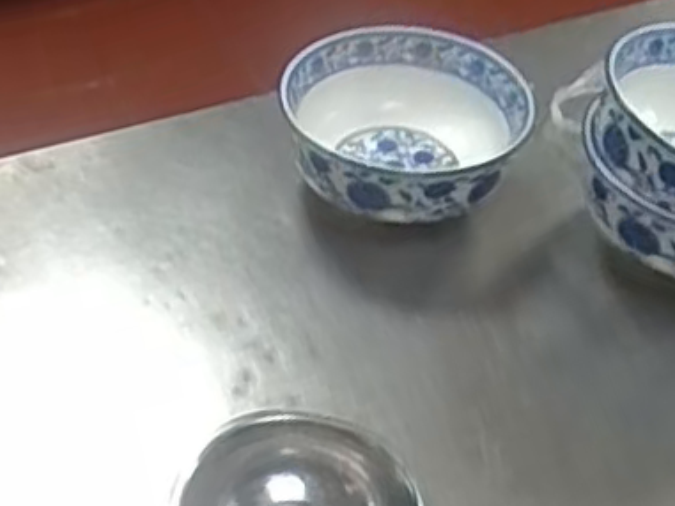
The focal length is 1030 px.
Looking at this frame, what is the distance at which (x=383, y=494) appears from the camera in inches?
21.28

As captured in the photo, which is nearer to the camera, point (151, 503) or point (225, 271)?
point (151, 503)

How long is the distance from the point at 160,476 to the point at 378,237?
240 mm

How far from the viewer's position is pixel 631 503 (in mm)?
596

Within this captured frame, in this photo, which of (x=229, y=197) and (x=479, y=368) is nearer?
(x=479, y=368)

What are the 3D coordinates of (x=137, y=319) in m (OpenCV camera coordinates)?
(-0.130, 0.043, 0.661)

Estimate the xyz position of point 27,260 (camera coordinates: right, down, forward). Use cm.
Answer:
(-21.1, 0.5, 68.5)

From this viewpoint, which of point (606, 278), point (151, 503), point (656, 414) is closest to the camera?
point (151, 503)

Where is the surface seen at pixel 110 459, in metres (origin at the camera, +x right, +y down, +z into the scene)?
(-0.131, 0.120, 0.587)

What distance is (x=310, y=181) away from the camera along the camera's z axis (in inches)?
27.67

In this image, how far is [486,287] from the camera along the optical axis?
0.71m

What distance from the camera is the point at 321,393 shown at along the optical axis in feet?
2.04

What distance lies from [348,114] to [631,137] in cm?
21.0

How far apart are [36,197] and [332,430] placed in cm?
30.5

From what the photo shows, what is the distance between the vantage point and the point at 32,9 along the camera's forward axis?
219.6 cm

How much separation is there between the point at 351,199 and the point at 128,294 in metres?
0.16

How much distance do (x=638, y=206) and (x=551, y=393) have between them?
0.420ft

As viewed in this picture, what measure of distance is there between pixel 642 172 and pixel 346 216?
19.6 centimetres

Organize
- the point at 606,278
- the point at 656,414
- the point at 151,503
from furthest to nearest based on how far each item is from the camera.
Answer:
1. the point at 606,278
2. the point at 656,414
3. the point at 151,503

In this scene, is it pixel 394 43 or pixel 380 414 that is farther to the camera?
pixel 394 43

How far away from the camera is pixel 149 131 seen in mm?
803

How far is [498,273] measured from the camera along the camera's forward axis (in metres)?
0.72

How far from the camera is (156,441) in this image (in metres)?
0.60
